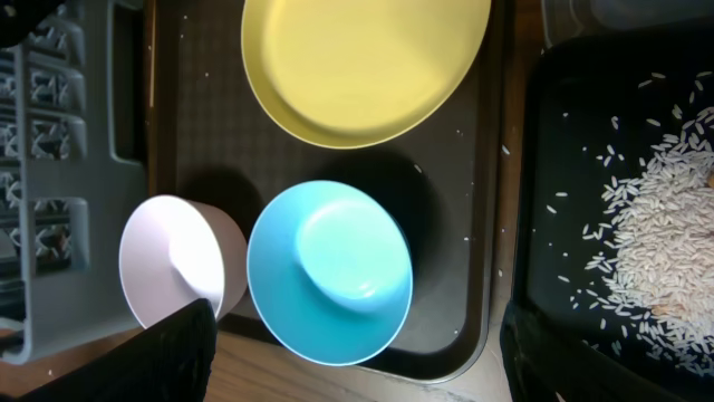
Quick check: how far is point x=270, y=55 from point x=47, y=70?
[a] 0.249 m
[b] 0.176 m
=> [b]
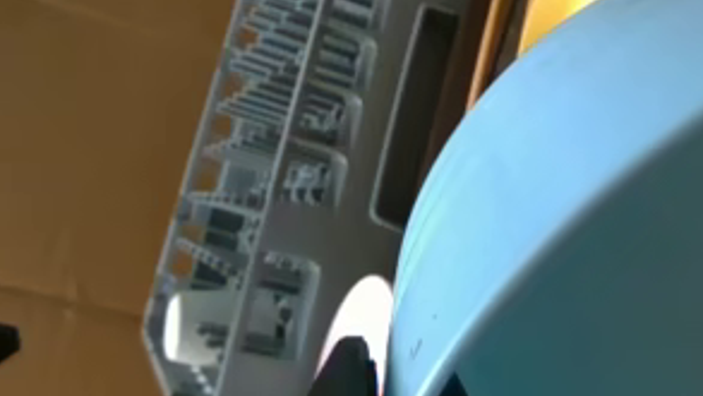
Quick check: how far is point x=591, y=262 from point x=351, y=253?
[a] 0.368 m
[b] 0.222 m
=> [a]
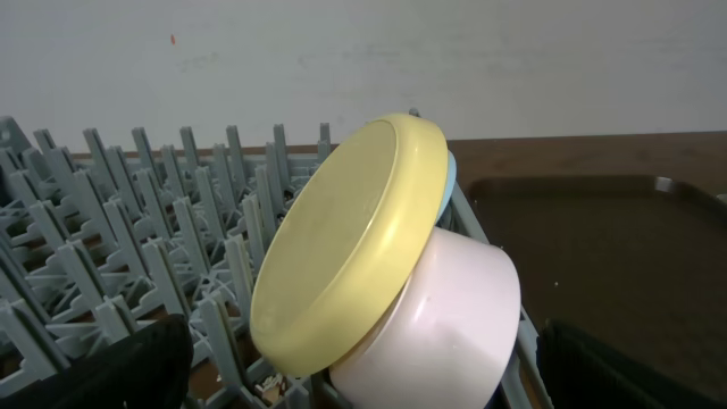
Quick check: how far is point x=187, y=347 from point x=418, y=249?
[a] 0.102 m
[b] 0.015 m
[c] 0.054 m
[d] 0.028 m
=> [a]
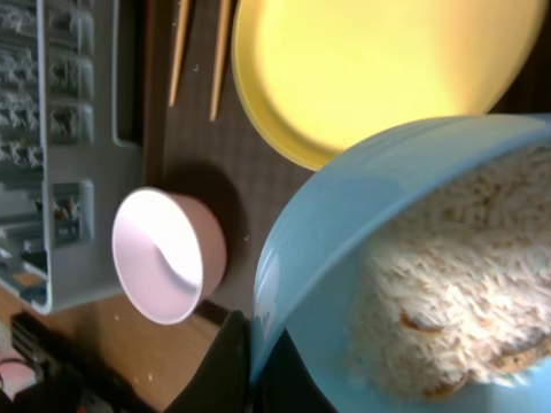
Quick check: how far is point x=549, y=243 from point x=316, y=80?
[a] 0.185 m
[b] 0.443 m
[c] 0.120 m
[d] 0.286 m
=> [a]
